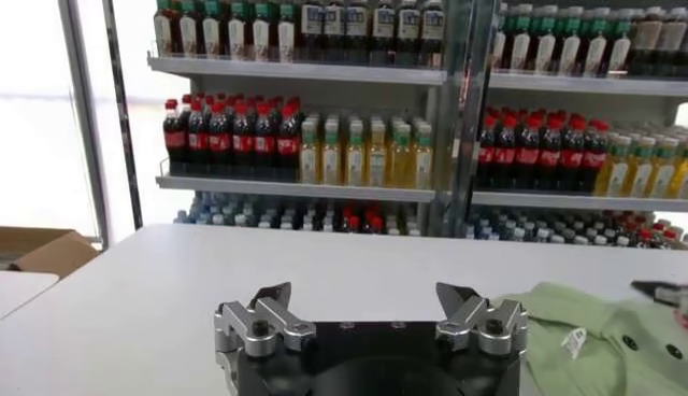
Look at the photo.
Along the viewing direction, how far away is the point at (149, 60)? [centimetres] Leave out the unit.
105
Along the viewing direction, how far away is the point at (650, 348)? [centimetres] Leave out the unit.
36
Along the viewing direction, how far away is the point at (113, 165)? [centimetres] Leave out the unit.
182
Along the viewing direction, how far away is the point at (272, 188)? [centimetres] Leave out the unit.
112
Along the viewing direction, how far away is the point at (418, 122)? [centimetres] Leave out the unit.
115
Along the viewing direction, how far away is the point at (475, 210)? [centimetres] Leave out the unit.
139
